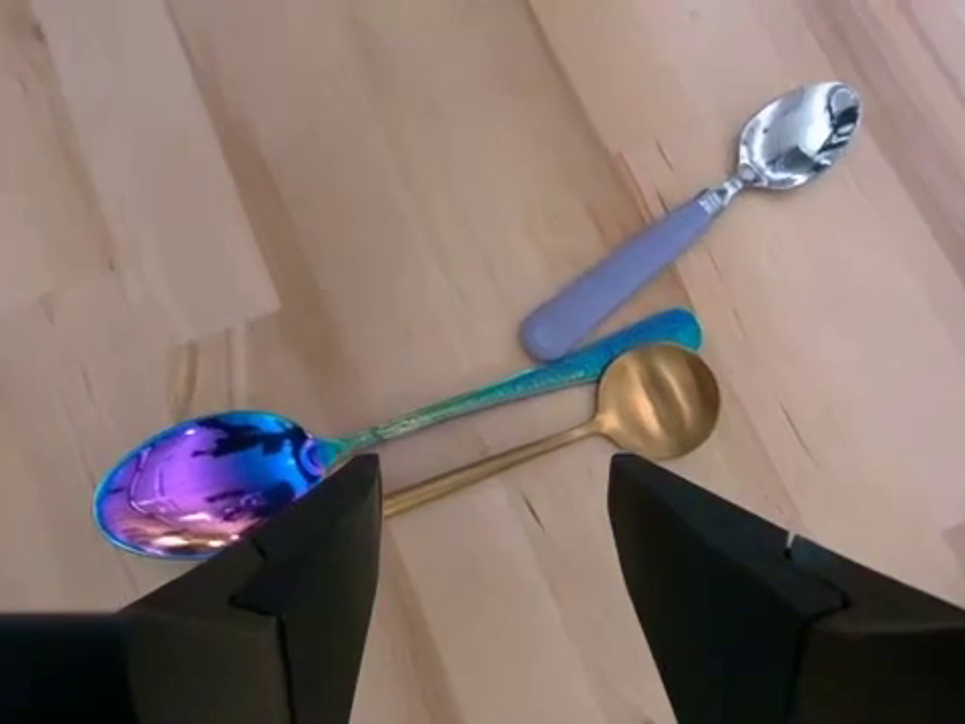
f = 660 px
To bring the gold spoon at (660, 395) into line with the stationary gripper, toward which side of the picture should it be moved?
left
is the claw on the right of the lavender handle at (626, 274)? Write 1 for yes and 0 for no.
0
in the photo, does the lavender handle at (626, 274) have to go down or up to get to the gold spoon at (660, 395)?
down
